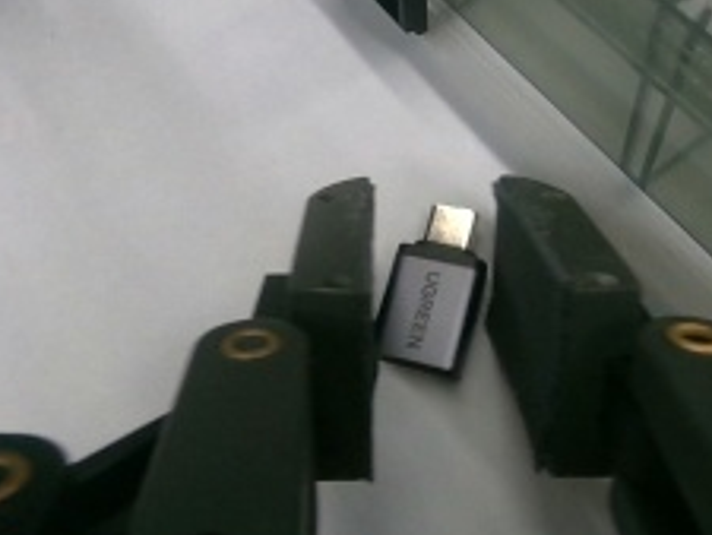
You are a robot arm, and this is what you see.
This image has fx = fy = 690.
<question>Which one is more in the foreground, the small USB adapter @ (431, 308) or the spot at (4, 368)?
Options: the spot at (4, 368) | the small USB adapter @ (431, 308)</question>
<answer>the small USB adapter @ (431, 308)</answer>
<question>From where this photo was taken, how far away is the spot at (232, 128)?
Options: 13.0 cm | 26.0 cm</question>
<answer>13.0 cm</answer>
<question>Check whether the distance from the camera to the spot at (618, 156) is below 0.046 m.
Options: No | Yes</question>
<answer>No</answer>
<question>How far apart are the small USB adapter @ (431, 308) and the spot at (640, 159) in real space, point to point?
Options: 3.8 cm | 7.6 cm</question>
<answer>3.8 cm</answer>
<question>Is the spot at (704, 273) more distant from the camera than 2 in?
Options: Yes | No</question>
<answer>Yes</answer>
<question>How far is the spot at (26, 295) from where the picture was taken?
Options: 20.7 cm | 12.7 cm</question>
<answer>12.7 cm</answer>
